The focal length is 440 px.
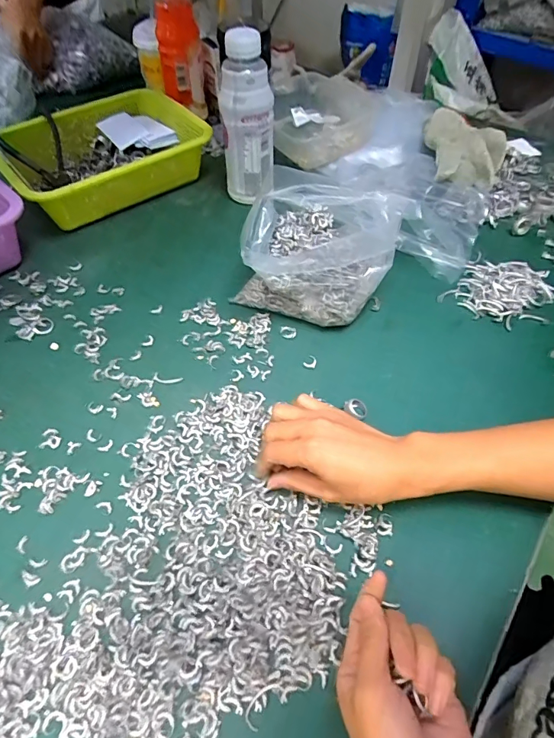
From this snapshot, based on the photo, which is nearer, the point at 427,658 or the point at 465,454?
the point at 427,658

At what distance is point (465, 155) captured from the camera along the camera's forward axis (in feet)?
2.020

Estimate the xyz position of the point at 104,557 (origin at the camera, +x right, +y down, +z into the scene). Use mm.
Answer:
(-136, 148, 348)

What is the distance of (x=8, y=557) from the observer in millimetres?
348

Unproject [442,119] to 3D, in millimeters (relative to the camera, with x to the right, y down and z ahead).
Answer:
(253, -381, 675)

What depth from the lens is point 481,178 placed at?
0.619m

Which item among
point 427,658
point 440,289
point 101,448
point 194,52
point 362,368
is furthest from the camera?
point 194,52

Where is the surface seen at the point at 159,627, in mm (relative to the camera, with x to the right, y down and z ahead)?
(-85, 185, 318)

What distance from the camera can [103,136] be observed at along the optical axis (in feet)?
2.204

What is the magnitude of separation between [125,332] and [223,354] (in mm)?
115

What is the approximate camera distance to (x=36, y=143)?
625 mm

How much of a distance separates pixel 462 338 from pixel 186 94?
61.7 centimetres

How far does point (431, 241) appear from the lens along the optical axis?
55.4cm

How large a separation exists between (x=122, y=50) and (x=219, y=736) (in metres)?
1.071

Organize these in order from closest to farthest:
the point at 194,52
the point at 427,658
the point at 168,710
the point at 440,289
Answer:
1. the point at 427,658
2. the point at 168,710
3. the point at 440,289
4. the point at 194,52

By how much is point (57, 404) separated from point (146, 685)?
0.258 m

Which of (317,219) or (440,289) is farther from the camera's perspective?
(440,289)

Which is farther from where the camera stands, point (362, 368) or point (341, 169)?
point (341, 169)

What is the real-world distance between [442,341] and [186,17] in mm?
632

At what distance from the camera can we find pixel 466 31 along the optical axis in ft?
5.414

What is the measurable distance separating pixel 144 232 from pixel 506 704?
0.642m

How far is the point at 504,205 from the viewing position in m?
0.615

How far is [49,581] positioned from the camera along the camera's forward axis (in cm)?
33.8
